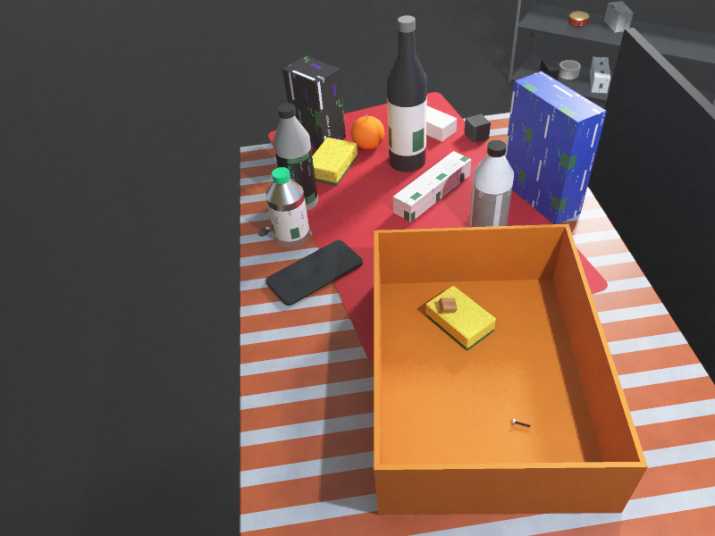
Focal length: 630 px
In this image, the depth of point column 444, row 319 is roughly 95.9 cm.
The depth of the bottle at pixel column 296, row 153 is 111.3 cm.
Between the box at pixel column 316, row 98 and the bottle at pixel column 296, row 153, the distance is 19.7 cm.
From the lens, the box at pixel column 316, row 98 is about 125.4 cm away.
